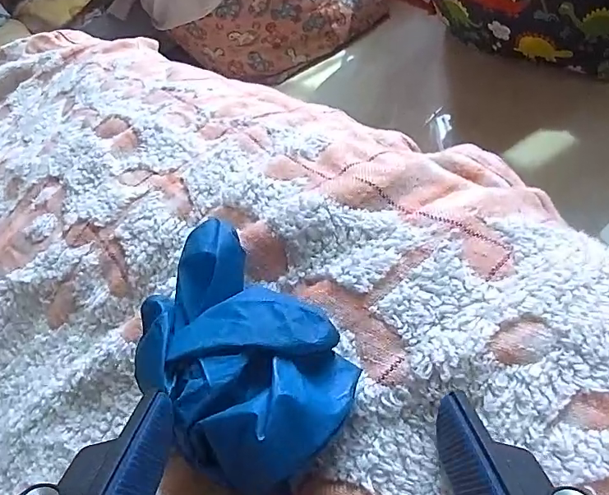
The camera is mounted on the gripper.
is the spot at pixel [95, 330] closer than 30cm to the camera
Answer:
Yes
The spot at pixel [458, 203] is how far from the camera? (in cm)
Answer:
~16.2cm
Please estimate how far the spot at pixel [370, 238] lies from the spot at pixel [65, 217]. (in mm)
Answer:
~139mm
